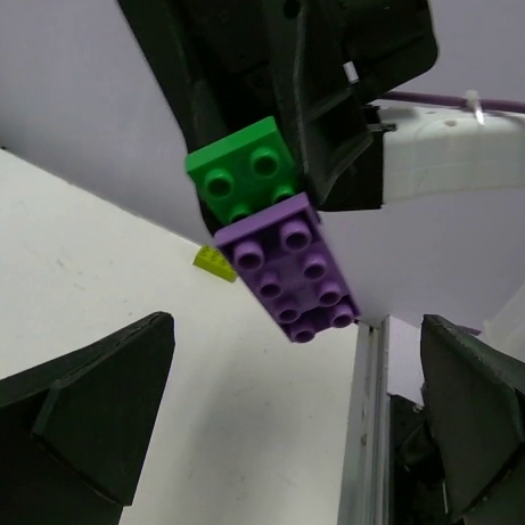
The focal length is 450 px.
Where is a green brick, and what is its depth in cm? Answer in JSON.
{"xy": [244, 172], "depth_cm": 14.3}
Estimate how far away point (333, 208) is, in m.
0.315
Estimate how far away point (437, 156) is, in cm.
29.9
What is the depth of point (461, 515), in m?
0.107
